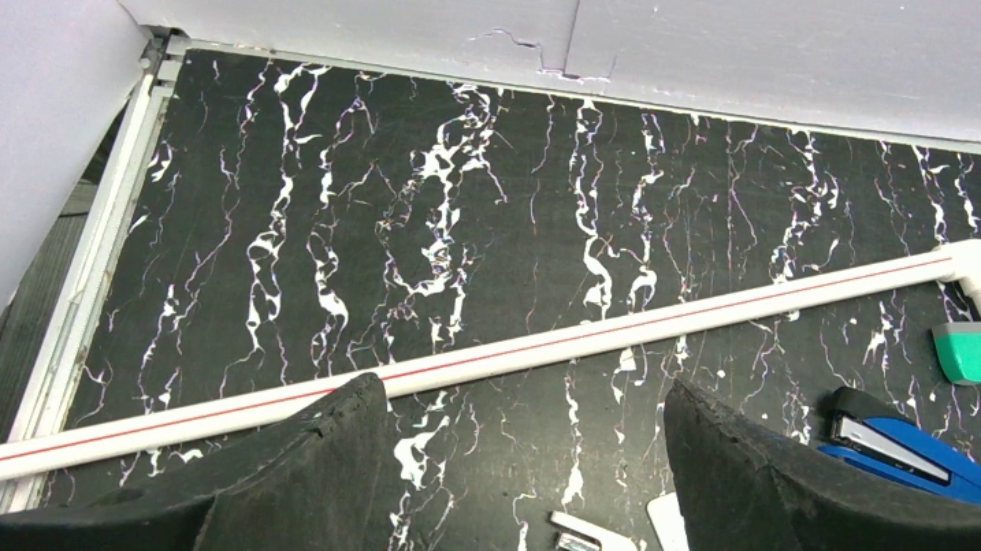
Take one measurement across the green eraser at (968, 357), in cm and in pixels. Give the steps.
Real size ≈ 5.3 cm
Opposite edges: (962, 323), (973, 385)
Size in pixels = sqrt((973 - 962)^2 + (385 - 323)^2) = 63 px
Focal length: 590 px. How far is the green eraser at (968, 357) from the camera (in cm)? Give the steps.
Distance = focal length * real size / size in pixels = 590 * 5.3 / 63 = 49.6 cm
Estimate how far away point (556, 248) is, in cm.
51.2
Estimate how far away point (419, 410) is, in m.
0.458
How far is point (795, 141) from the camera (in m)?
0.571
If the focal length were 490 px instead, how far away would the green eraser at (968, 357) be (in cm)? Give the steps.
Distance = focal length * real size / size in pixels = 490 * 5.3 / 63 = 41.2 cm
